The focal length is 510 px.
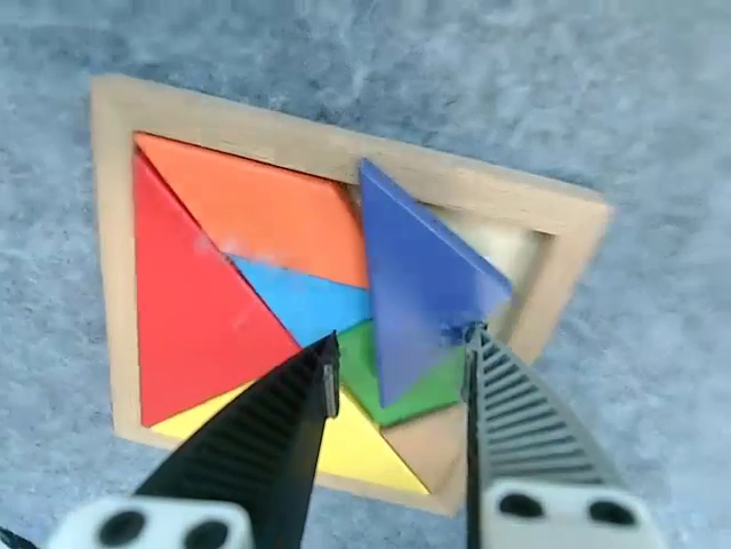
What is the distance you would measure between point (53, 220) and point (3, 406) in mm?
88

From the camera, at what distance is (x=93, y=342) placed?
0.542 feet

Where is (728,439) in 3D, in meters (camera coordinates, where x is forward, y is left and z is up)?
(0.156, -0.110, -0.050)

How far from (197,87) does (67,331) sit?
93mm

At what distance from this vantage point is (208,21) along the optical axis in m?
0.114

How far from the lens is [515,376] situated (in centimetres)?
10.5

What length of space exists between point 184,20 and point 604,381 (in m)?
0.144

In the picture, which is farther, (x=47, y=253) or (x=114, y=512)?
(x=47, y=253)

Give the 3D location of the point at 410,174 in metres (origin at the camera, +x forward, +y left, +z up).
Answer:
(0.118, -0.010, 0.022)

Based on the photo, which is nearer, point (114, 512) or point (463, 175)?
point (114, 512)

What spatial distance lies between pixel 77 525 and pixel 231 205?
2.98 inches

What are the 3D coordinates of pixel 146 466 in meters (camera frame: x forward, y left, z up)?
(0.195, 0.082, -0.073)

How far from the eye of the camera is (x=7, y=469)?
20.6 cm

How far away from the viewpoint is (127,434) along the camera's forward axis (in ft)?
0.571

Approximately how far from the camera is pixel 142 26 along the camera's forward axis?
0.116m

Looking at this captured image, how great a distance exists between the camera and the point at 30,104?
0.128 meters

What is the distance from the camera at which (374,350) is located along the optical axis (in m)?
0.141

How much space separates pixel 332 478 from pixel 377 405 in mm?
39

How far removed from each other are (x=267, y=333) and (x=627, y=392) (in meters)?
0.106

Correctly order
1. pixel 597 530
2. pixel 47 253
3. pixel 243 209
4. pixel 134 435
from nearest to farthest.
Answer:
pixel 597 530
pixel 243 209
pixel 47 253
pixel 134 435

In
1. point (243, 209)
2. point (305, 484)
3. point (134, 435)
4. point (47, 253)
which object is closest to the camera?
point (305, 484)

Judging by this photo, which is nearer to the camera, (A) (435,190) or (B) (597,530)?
(B) (597,530)

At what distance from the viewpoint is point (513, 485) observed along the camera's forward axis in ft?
0.256
